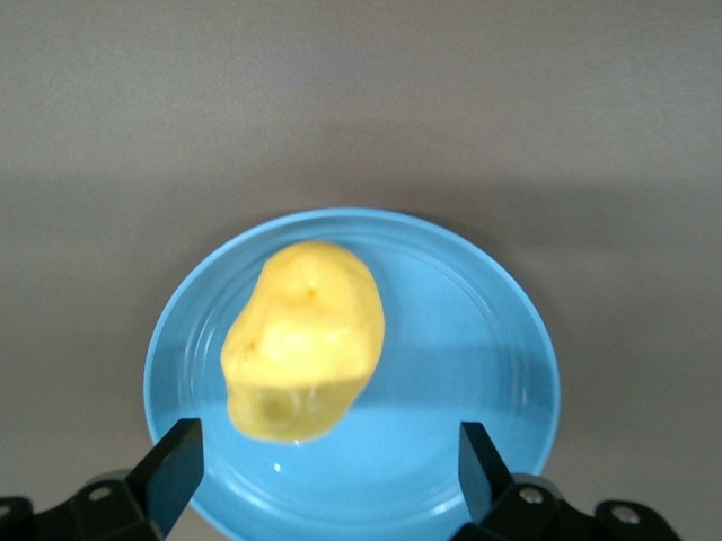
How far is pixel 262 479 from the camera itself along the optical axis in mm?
237

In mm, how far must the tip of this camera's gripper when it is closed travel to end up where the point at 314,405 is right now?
23

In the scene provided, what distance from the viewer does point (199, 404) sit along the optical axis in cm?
22.4

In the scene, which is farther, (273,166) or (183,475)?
(273,166)

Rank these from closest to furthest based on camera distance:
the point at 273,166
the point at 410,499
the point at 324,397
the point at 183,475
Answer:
the point at 183,475 < the point at 324,397 < the point at 273,166 < the point at 410,499

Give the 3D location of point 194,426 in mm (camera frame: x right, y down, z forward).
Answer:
(-56, 51, 144)

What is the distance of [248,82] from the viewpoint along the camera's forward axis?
19.4 cm

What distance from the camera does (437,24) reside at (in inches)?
7.33

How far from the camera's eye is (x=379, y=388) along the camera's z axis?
22.4 cm

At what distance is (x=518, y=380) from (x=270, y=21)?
20.1cm

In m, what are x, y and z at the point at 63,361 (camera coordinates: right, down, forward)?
(-0.160, 0.048, 0.231)

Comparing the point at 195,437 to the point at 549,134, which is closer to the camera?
the point at 195,437

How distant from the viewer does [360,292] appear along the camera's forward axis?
179mm

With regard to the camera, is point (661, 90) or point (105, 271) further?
point (105, 271)

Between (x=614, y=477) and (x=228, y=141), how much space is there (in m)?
0.269

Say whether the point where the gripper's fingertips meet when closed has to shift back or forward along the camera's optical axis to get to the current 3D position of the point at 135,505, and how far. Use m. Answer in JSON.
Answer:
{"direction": "back", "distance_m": 0.060}

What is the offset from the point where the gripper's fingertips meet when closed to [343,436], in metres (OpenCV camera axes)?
(0.000, 0.028, 0.067)

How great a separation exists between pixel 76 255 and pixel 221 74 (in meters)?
0.115

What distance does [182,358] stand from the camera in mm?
213

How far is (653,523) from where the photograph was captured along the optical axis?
9.3 centimetres

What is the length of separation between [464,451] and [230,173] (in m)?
0.155

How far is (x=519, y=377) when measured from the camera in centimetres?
21.3

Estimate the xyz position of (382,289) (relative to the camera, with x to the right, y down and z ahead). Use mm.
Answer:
(9, 8, 208)

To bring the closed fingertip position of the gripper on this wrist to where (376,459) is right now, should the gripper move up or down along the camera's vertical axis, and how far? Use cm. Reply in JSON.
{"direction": "down", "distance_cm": 4.1}

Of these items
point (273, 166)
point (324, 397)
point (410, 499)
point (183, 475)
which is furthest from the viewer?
point (410, 499)

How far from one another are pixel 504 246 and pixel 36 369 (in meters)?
0.253

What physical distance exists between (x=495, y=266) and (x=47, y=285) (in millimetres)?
222
